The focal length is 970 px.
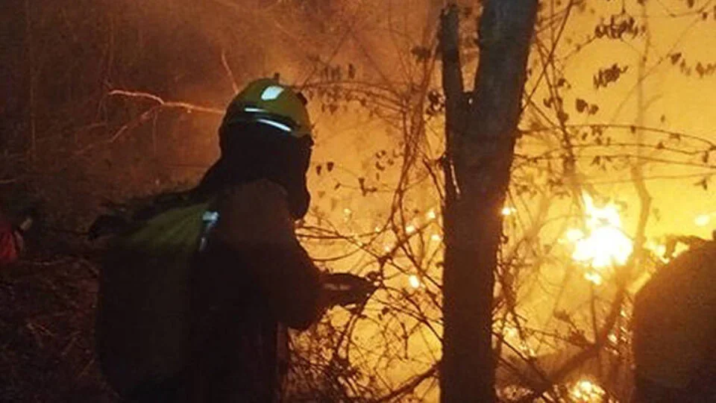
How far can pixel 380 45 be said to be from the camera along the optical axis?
33.6 ft

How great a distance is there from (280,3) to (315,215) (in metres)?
3.94

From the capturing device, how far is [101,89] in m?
11.0

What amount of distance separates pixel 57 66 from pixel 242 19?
7.31ft

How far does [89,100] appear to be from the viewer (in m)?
11.0

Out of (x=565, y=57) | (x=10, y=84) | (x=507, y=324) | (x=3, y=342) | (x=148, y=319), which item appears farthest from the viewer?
(x=10, y=84)

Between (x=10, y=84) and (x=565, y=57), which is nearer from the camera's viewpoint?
(x=565, y=57)

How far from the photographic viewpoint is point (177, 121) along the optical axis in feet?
38.0

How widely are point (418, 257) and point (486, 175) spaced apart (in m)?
1.67

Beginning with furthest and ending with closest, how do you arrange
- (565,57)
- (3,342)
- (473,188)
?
(565,57) → (3,342) → (473,188)

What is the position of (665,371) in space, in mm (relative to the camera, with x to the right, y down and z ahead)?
(1145, 632, 3607)

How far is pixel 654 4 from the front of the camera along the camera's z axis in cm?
959

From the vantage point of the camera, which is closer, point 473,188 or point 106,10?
point 473,188

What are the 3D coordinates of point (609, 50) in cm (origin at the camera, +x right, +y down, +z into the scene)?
(254, -152, 977)

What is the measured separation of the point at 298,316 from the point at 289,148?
0.65 m

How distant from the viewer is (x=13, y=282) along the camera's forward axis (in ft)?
23.7

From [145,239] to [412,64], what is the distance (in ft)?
18.6

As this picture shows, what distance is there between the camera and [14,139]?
9844 millimetres

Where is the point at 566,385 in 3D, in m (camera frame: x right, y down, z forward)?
(1.29, 1.13, 5.98)

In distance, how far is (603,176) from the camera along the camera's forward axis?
8664mm

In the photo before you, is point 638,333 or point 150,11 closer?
point 638,333

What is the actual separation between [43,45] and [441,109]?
6.61 meters

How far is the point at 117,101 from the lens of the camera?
1090 cm
